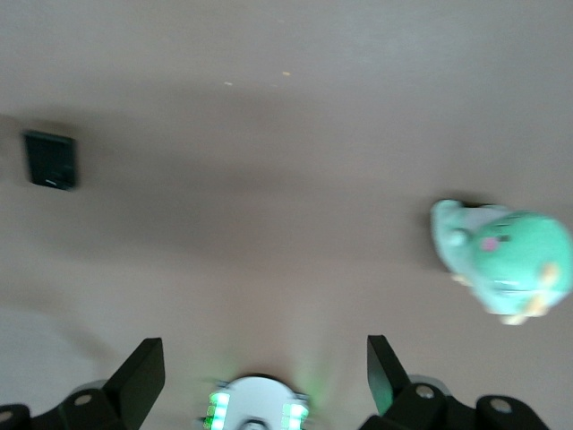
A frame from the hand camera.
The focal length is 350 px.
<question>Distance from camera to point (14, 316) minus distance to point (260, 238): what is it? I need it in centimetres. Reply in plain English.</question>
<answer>Relative to the camera, point (14, 316) is deeper than point (260, 238) by 12.3 cm.</answer>
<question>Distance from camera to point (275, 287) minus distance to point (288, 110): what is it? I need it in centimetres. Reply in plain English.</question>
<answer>Relative to the camera, point (275, 287) is deeper than point (288, 110) by 12.4 cm.</answer>
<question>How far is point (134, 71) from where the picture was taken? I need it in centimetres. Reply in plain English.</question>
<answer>Looking through the camera, point (134, 71) is about 48.1 cm away.</answer>
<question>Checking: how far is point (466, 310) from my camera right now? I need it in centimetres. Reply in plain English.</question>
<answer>The z-distance from the camera to point (466, 310) is 59.6 cm.</answer>
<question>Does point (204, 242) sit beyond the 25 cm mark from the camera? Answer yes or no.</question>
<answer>yes</answer>
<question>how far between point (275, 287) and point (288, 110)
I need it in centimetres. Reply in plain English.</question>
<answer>The Euclidean distance from point (275, 287) to point (288, 110) measures 30.0 cm.</answer>
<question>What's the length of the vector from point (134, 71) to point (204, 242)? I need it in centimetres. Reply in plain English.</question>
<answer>Between point (134, 71) and point (204, 242), the distance is 27.7 cm.</answer>
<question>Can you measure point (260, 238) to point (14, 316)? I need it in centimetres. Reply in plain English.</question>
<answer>As the crow flies, point (260, 238) to point (14, 316) is 54.8 cm.</answer>
